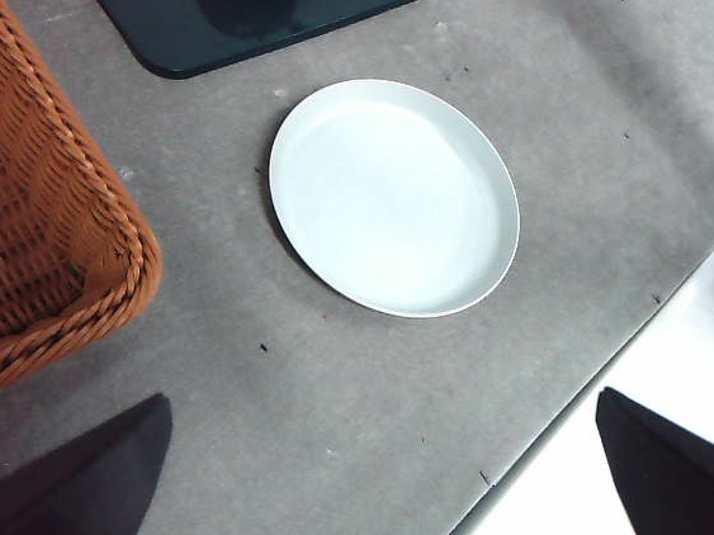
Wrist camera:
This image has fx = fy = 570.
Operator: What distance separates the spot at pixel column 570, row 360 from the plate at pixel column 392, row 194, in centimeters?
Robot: Straight line: 17.8 cm.
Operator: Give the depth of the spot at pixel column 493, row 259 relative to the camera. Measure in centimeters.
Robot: Around 41.7 cm.
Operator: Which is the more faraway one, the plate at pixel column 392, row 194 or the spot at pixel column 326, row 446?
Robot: The plate at pixel column 392, row 194, I'd say.
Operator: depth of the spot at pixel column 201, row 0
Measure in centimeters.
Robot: About 42.6 cm from the camera.
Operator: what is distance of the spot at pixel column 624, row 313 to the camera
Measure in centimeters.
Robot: It's 44.8 cm away.
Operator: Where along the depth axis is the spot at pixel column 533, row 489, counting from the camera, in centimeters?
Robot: Roughly 36.9 cm from the viewpoint.
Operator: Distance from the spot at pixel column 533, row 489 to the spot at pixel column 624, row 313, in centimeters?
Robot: Looks like 16.5 cm.
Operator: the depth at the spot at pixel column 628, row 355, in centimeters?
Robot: The camera is 43.4 cm from the spot at pixel column 628, row 355.
